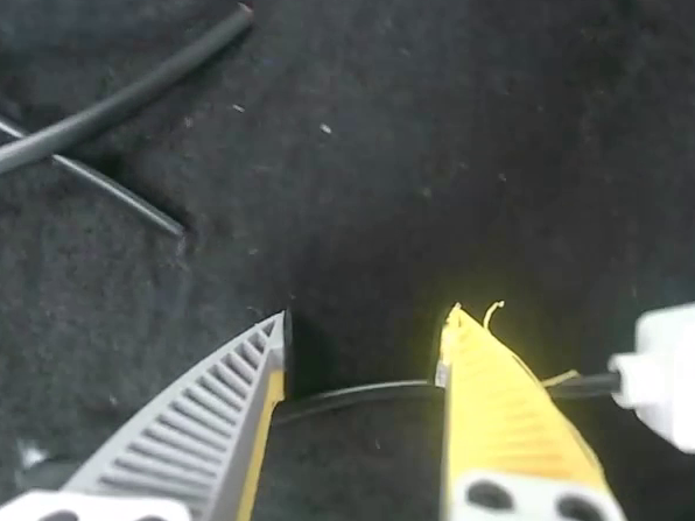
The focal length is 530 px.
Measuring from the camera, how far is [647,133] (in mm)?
124

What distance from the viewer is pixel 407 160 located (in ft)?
0.397

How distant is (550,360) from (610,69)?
6.9cm

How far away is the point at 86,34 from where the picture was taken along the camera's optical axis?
0.113 meters

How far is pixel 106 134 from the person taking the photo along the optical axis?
116mm

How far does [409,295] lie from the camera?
12.5 cm

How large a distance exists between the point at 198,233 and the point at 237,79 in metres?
0.035

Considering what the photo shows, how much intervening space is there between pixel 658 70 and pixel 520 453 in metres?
0.095

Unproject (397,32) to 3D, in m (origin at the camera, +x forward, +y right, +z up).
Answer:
(0.117, 0.011, 0.050)

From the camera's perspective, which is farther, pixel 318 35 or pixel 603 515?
pixel 318 35

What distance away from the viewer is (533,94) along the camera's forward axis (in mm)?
121

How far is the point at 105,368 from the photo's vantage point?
0.404 feet

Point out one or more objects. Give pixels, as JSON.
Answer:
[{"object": "black cord", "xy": [357, 393]}]

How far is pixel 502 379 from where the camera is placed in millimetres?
100

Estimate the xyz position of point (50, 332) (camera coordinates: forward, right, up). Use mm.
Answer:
(121, -68, -16)

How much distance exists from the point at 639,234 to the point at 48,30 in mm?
141

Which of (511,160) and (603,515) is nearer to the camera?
(603,515)
